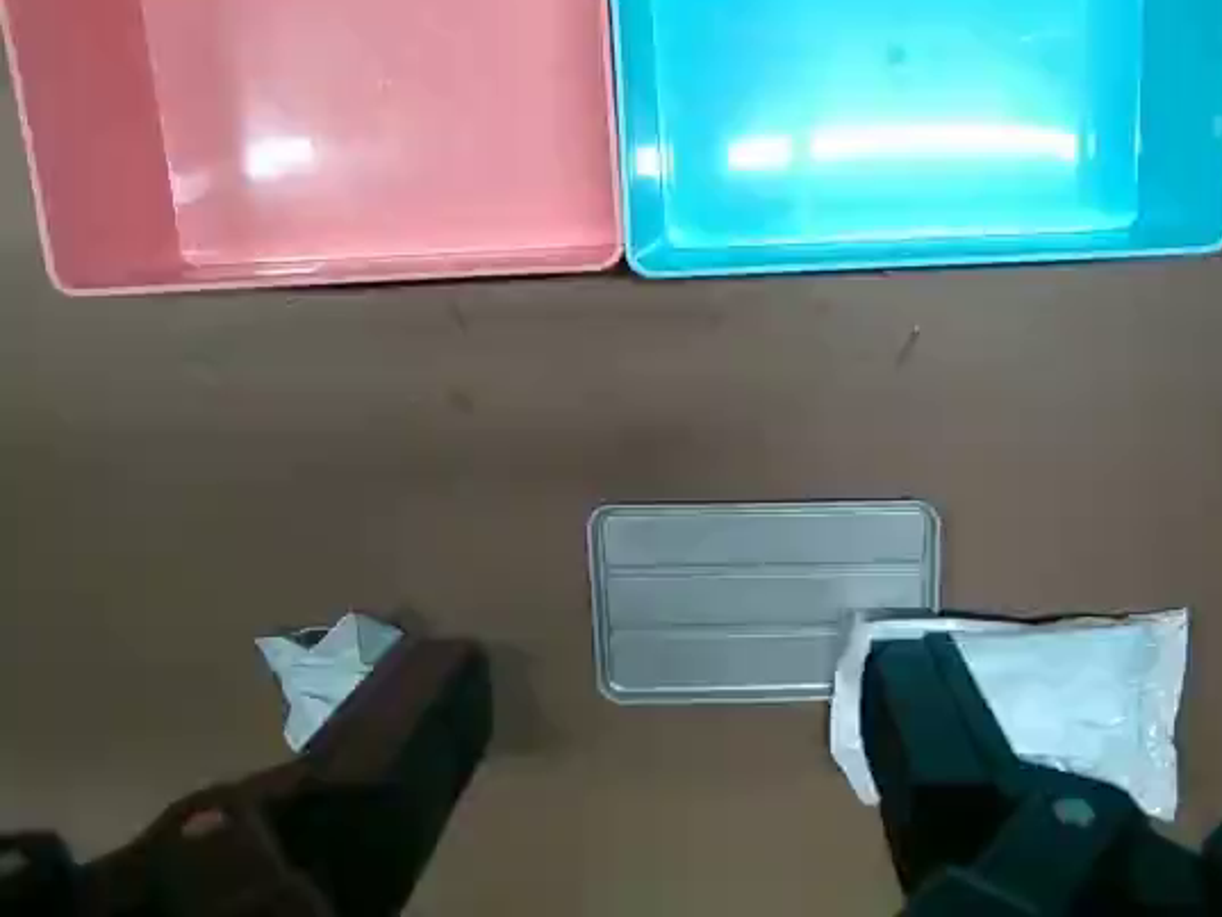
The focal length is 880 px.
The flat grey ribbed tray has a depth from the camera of 0.606 m.
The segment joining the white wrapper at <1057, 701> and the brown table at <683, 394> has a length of 0.331 m.
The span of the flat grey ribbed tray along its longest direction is 0.240 m.
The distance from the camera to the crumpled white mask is 0.611 m.
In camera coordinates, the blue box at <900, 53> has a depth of 0.542 m.
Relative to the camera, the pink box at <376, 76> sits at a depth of 0.554 m.
